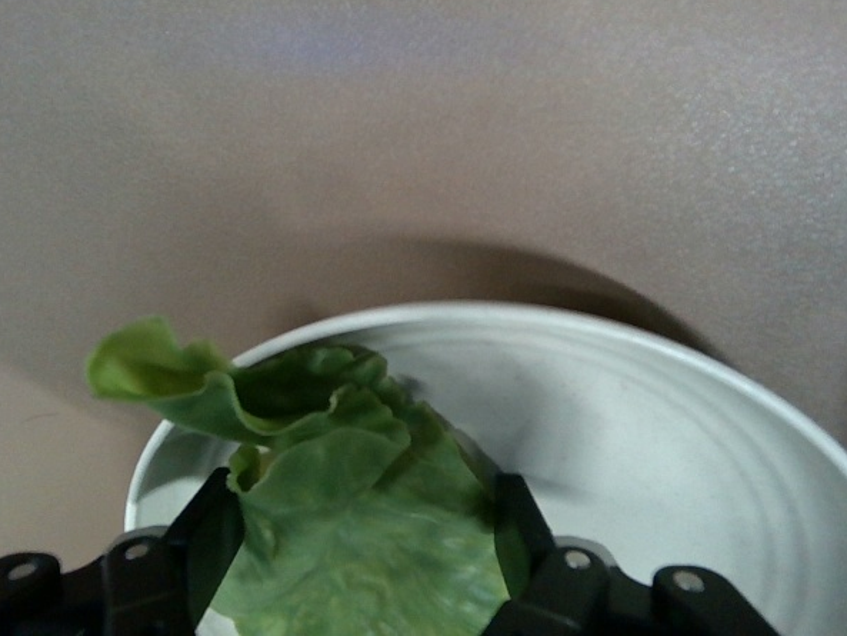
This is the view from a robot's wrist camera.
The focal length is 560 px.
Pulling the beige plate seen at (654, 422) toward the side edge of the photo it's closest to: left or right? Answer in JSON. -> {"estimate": "right"}
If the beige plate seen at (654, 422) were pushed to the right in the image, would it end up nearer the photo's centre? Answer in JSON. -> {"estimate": "no"}
